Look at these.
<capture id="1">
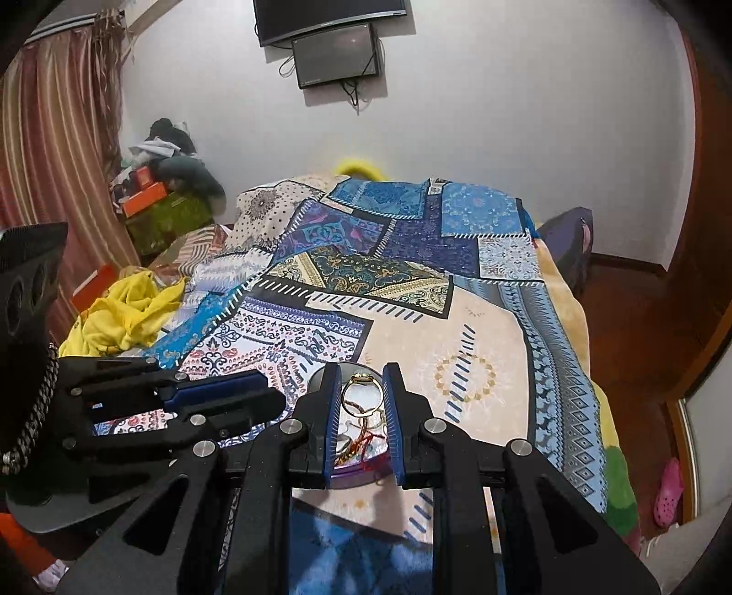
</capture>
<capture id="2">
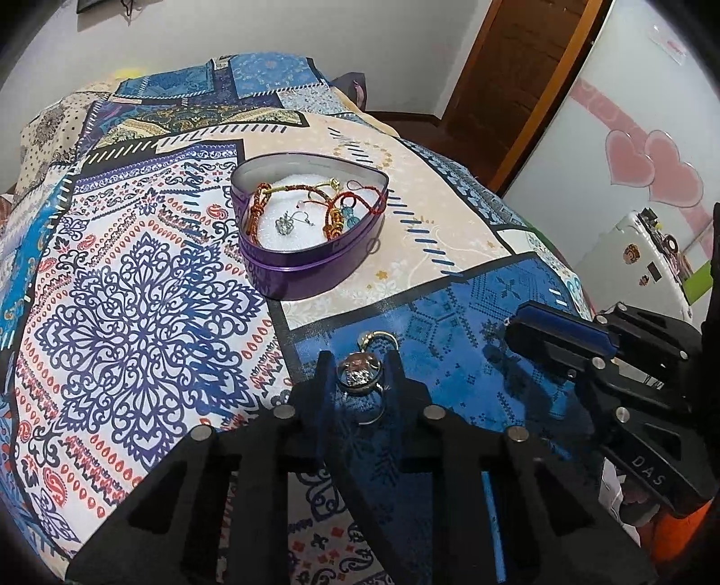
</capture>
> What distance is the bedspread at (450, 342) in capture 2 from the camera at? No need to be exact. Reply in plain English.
Depth: 6 in.
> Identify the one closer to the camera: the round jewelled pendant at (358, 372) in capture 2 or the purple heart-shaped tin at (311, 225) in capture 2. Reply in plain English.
Going with the round jewelled pendant.
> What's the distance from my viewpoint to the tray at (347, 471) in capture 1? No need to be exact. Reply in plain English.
Roughly 6 in.
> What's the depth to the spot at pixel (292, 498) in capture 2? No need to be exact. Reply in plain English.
3 in from the camera.
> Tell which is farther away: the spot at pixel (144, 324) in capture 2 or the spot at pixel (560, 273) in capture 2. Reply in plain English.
My answer is the spot at pixel (560, 273) in capture 2.
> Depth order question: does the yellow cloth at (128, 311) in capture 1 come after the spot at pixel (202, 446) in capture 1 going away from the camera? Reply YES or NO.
YES.
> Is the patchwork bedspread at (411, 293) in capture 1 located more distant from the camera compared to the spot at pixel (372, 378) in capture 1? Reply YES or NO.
YES.
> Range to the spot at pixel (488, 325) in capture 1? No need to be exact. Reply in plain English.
It's 11 in away.
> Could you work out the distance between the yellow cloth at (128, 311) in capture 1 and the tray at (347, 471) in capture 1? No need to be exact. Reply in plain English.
Straight line: 26 in.
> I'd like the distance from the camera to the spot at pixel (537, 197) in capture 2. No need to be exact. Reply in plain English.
About 36 in.
